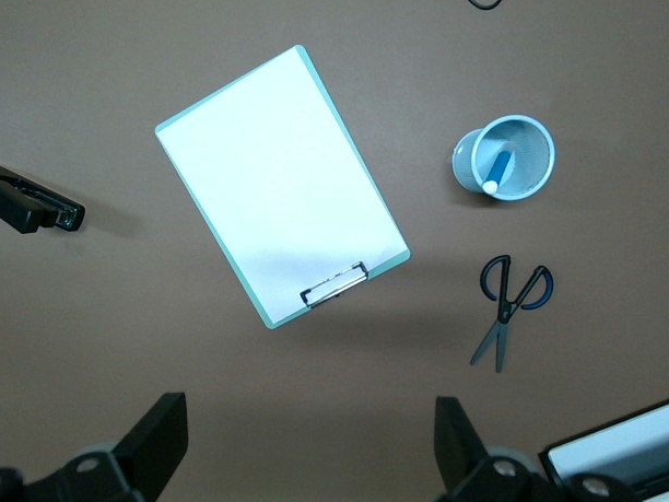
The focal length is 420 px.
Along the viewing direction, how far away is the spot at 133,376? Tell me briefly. 608 millimeters or so.
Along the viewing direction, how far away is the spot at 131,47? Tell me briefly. 544 millimeters or so.
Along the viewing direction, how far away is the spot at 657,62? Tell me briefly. 516 millimeters or so.
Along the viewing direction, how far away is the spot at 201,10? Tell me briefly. 533 millimeters or so.
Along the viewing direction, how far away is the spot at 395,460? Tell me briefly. 608 millimeters or so.
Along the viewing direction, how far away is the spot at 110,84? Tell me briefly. 551 millimeters or so.
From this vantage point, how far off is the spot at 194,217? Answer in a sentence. It's roughly 572 millimeters from the lens.
